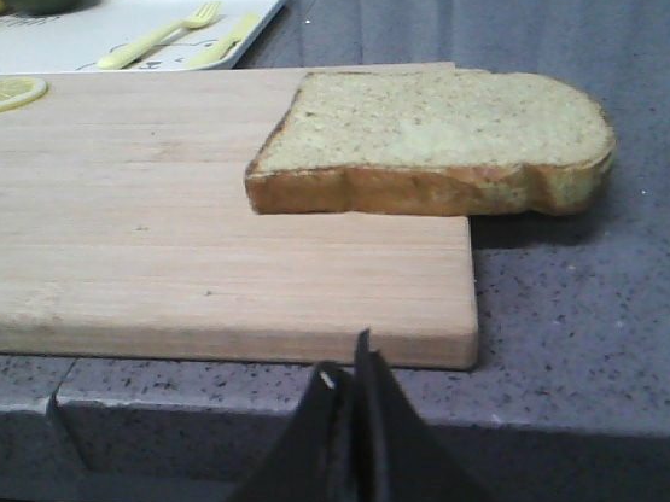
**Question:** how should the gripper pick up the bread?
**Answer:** gently, by the overhanging crust, without squashing it.

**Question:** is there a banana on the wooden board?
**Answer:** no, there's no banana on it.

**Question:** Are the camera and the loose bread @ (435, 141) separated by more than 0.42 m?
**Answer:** no

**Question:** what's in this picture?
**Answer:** a slice of bread hangs over the edge of a wooden board on a dark speckled counter, with a lemon slice and pale yellow utensils further back.

